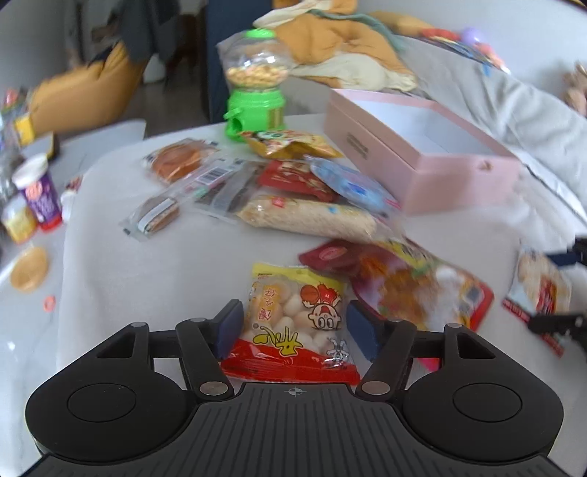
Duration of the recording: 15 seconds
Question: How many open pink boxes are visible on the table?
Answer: There is one open pink box on the table.

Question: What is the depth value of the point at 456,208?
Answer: 264 millimeters

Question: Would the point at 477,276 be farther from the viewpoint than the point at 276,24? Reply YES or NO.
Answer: NO

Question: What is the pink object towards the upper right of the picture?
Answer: An open box

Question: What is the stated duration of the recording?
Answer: The stated duration of the recording is 15 seconds.

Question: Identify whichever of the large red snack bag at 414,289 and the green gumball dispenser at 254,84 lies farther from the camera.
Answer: the green gumball dispenser

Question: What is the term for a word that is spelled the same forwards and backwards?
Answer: A palindrome

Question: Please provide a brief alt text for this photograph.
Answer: A black gripper is positioned around a small snack packet on a white table scattered with other wrapped items.

